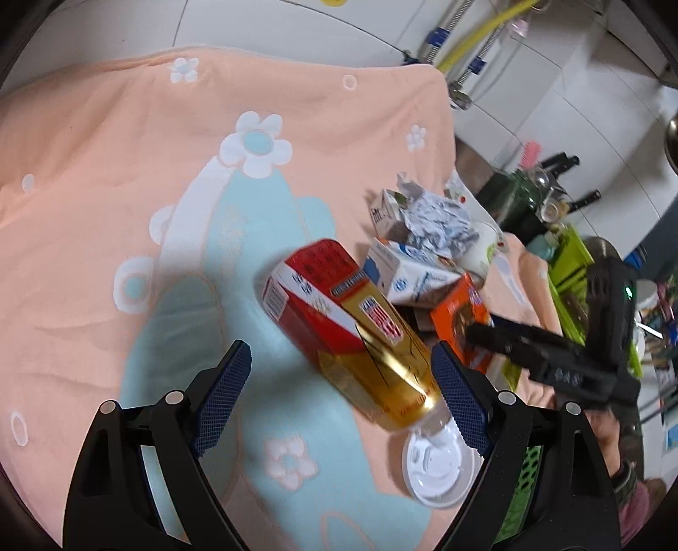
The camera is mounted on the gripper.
> Compute the depth of the point at (429, 210) in camera coordinates.
Around 27.1 centimetres.
> What's the distance from my viewpoint to the point at (198, 306)?
Around 17.9 centimetres.
> Give me the depth of the point at (168, 144).
Around 21.5 centimetres.
> Relative to the camera, is the point at (277, 90) nearer than the point at (175, 315)?
No.
> Depth estimate for the point at (189, 101), please.
Around 20.0 centimetres.
